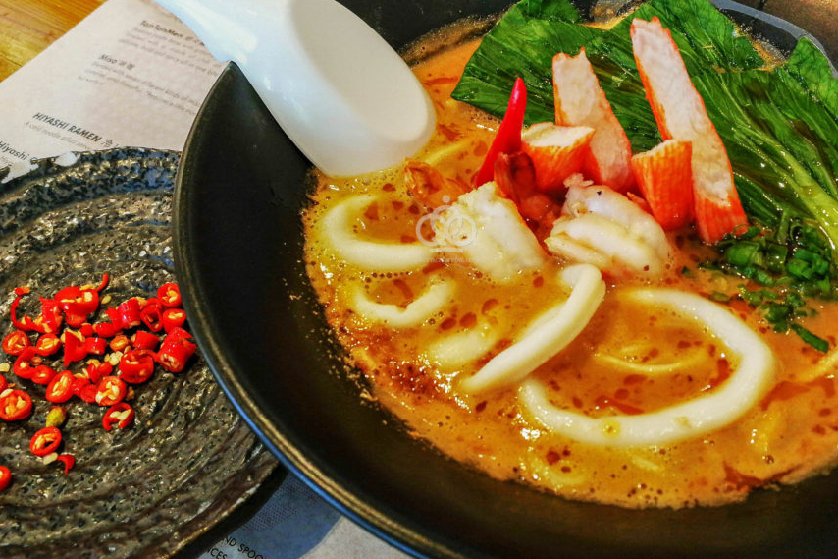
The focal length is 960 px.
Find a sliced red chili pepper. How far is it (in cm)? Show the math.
Location: (505, 133)
Edges: (483, 184), (525, 83)
Size in pixels = √((525 - 483)² + (184 - 83)²) = 109 px
Physical size ≈ 2.9 cm
Depth = focal length × physical size / size in pixels = 960 × 2.9 / 109 = 25.5 cm
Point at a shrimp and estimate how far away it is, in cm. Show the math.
Location: (608, 233)
Edges: (562, 209), (667, 262)
Size in pixels = √((667 - 562)² + (262 - 209)²) = 118 px
Physical size ≈ 3.1 cm
Depth = focal length × physical size / size in pixels = 960 × 3.1 / 118 = 25.2 cm
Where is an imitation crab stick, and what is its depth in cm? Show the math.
Location: (688, 126)
Edges: (638, 18), (730, 231)
Size in pixels = √((730 - 638)² + (231 - 18)²) = 232 px
Physical size ≈ 6.3 cm
Depth = focal length × physical size / size in pixels = 960 × 6.3 / 232 = 26.1 cm
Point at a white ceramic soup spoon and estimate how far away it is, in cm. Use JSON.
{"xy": [271, 46], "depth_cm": 26.6}
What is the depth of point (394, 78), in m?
0.289
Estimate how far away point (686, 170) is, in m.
0.251
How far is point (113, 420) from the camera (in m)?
0.261
